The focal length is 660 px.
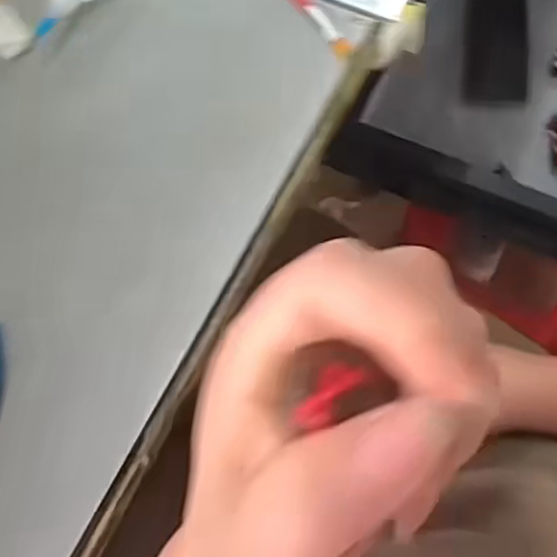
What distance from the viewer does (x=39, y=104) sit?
1.516ft

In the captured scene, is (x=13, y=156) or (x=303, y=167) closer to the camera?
(x=303, y=167)

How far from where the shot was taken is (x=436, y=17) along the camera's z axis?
2.516ft

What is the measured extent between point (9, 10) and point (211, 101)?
140 millimetres

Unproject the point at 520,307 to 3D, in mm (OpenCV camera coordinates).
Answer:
(393, 48, 1041)

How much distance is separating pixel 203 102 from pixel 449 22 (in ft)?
1.455

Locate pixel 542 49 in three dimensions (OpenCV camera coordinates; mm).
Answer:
(311, -271, 710)

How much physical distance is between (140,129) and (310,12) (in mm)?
142

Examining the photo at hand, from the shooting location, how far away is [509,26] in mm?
715

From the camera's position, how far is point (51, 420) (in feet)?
1.379

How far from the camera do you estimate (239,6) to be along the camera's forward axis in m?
0.446

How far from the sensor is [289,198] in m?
0.412

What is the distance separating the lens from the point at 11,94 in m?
0.455

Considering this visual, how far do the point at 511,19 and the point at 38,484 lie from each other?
2.127ft

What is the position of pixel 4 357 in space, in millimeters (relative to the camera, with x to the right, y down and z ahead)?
(-145, 38, 410)

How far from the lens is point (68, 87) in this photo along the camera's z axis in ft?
1.520

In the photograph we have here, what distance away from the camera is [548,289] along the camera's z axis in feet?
3.306

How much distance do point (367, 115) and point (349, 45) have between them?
0.345m

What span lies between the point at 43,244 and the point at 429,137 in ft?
1.444
